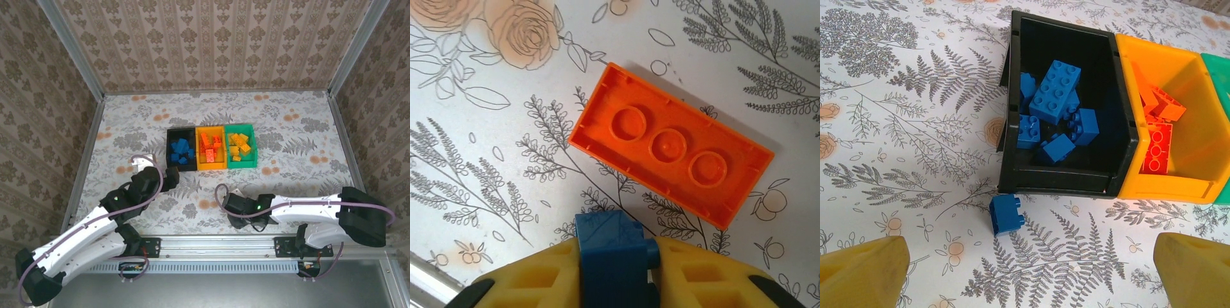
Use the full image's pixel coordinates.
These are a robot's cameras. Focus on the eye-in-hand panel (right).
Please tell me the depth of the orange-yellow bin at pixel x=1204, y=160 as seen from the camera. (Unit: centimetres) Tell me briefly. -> 28.0 centimeters, roughly.
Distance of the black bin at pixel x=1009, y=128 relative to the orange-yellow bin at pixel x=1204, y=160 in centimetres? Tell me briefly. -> About 23.2 centimeters apart.
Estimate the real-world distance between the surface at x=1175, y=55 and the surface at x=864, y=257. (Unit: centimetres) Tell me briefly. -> About 35.4 centimeters.
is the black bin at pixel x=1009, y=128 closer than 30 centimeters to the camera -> Yes
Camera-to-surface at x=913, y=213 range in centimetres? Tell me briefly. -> That's 22.5 centimeters.
